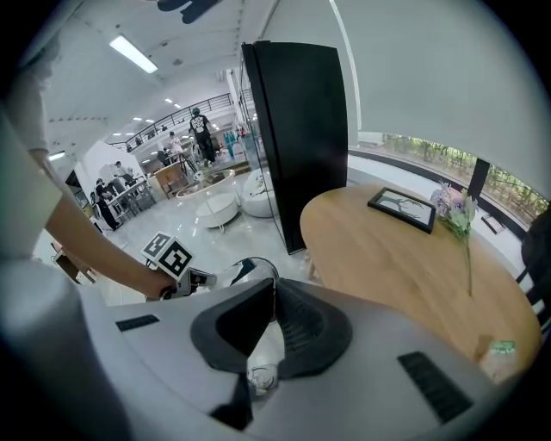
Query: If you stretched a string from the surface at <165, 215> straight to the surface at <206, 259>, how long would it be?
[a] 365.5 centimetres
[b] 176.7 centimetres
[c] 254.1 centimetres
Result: [b]
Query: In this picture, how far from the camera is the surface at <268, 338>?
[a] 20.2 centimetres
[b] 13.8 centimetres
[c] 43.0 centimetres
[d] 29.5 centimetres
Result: [c]
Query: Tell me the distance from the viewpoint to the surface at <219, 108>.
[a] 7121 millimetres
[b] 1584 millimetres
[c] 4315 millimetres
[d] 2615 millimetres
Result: [c]
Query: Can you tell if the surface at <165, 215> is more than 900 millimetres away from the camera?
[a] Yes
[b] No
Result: [a]
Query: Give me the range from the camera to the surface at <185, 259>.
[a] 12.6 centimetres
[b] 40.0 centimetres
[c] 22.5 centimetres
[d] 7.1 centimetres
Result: [c]
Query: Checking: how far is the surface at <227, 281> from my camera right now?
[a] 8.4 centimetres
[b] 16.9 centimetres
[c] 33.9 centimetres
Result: [c]
